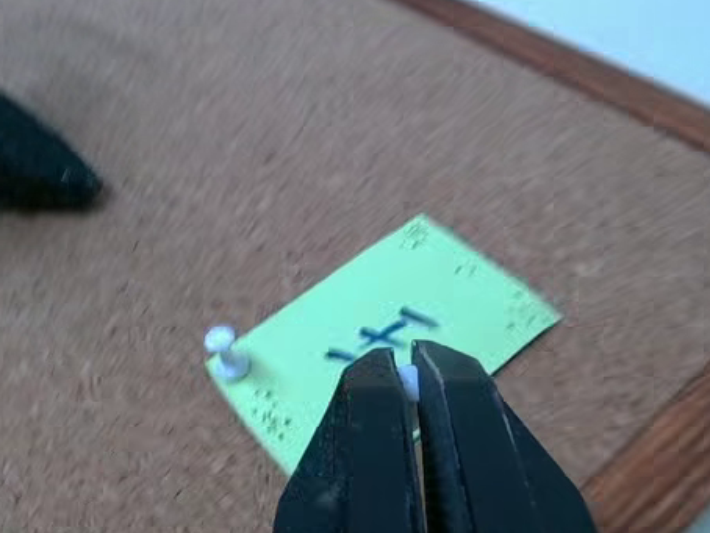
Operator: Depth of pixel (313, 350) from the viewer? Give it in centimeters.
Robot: 15.0 centimeters
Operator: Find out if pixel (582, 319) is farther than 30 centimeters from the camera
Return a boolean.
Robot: False
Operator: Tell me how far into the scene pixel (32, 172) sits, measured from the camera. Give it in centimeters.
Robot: 18.1 centimeters
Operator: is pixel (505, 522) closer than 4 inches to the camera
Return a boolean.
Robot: True
